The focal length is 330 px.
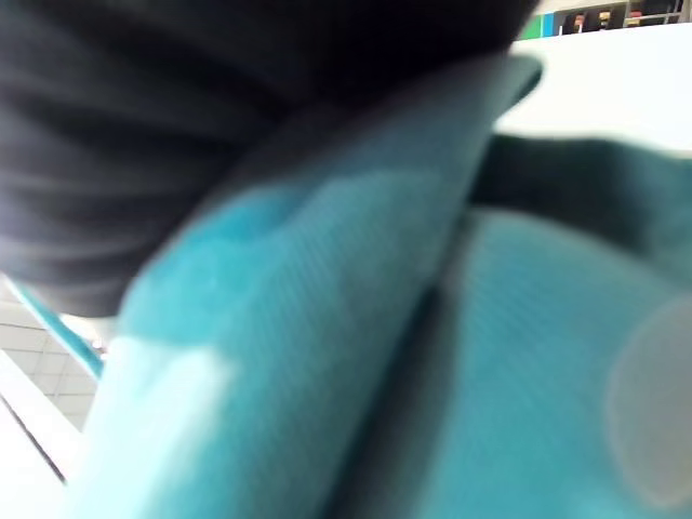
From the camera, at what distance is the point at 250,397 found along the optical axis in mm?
43

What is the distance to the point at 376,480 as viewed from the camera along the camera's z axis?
4.4cm

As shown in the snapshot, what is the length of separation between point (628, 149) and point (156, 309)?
0.093 m

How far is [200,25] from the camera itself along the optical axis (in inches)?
1.48

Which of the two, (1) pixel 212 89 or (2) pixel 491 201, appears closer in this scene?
(1) pixel 212 89

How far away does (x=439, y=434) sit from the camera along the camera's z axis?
0.044 metres

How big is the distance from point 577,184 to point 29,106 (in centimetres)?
8.9

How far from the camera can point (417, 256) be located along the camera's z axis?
0.161 ft

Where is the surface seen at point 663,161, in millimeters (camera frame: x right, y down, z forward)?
(61, -21, 61)

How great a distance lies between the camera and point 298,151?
54 millimetres

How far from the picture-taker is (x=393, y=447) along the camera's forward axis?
0.045 m

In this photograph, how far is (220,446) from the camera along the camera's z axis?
42 millimetres

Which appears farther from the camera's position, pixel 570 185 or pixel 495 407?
pixel 570 185

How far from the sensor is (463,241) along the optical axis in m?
0.051

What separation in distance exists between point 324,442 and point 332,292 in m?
0.020

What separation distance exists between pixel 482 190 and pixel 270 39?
4.8cm

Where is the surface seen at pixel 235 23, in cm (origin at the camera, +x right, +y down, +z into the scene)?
(-1.2, -3.0, 3.9)

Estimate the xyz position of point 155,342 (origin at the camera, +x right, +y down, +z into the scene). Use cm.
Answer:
(-3.1, 1.2, 5.4)

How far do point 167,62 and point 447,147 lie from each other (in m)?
0.041

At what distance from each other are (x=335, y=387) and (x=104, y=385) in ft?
0.144
